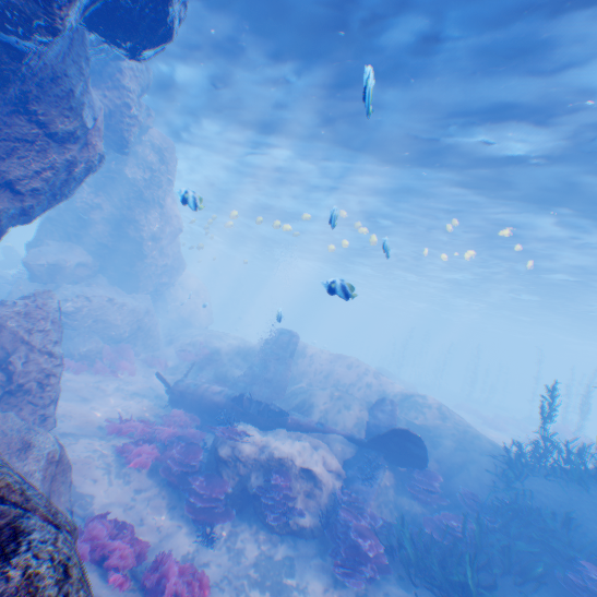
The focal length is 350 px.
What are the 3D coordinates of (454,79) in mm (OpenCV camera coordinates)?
(4642, -6548, 10747)

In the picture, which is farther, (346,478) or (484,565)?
(346,478)

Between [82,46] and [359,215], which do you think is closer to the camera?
[82,46]

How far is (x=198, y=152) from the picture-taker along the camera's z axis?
20.8 metres

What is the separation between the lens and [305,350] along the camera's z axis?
21250 mm

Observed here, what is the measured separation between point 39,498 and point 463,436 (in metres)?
14.6

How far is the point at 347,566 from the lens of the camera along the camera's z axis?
8.26 meters

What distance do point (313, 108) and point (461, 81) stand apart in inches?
211

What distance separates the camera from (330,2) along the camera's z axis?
9233 millimetres

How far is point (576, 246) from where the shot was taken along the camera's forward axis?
20.6 m

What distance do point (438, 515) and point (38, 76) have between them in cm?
1448

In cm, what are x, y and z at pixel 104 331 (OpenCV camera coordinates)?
(-1063, 181, 1865)

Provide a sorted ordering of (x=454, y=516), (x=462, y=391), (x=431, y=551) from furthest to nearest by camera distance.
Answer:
(x=462, y=391), (x=454, y=516), (x=431, y=551)

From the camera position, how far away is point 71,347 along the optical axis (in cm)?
1605

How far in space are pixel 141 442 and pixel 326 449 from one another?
6.20 meters

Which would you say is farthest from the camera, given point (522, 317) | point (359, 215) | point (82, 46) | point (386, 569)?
point (522, 317)

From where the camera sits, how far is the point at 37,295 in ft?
31.9

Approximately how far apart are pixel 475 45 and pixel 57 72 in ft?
32.7

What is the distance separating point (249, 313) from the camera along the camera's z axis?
199 ft

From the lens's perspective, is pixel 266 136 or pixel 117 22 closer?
pixel 117 22

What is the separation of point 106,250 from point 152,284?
3.81 meters

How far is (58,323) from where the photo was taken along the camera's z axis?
32.0ft

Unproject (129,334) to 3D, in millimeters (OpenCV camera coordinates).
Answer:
(-9933, 2132, 20049)
